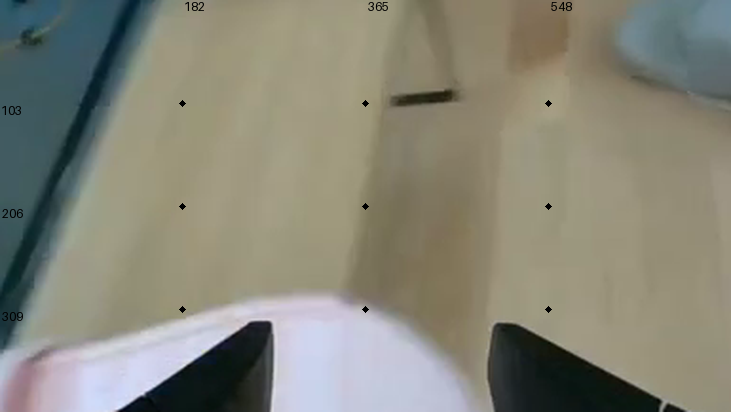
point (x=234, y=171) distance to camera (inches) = 13.7
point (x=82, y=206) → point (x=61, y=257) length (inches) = 1.4
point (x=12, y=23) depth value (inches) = 98.7
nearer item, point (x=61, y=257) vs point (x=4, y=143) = point (x=61, y=257)
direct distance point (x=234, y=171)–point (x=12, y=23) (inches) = 105.4
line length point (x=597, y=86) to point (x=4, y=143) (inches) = 85.4
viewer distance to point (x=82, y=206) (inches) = 14.5
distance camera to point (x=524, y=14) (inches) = 21.6
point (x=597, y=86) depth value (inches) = 19.2
